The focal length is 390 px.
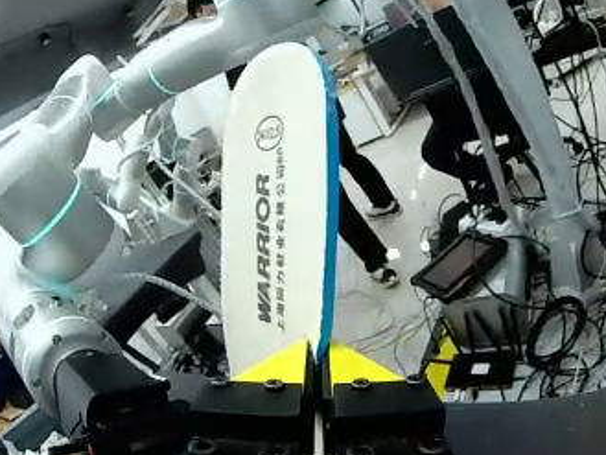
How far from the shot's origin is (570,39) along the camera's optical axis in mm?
872

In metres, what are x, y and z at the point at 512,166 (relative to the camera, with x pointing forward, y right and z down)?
(1.889, 1.144, -0.321)

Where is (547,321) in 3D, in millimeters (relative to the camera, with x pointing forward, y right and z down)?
(958, 713, 289)

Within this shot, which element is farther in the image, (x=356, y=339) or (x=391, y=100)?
(x=391, y=100)

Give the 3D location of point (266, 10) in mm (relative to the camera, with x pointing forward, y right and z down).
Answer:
(416, -47, -261)

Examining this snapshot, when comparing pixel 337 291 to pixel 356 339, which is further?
pixel 337 291

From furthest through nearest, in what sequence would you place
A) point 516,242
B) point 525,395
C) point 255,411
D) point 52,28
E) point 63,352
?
point 52,28, point 516,242, point 525,395, point 63,352, point 255,411

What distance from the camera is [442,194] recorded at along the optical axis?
230.1cm

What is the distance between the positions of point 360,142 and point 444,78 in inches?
121.33

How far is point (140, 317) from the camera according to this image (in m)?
1.170

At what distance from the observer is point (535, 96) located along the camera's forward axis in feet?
2.356

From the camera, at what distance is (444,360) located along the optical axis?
3.696ft

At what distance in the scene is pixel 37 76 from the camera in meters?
3.732

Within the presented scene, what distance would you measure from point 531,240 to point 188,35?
42.37 inches

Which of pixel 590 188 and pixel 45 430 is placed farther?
pixel 45 430

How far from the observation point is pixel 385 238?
88.56 inches

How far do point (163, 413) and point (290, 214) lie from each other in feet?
0.624

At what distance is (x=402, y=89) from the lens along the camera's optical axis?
3.969 feet

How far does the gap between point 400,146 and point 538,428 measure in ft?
11.346

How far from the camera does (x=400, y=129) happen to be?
12.948 ft

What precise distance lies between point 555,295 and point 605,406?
0.956 meters

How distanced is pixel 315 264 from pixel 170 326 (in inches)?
82.64

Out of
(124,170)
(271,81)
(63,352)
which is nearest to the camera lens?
(271,81)
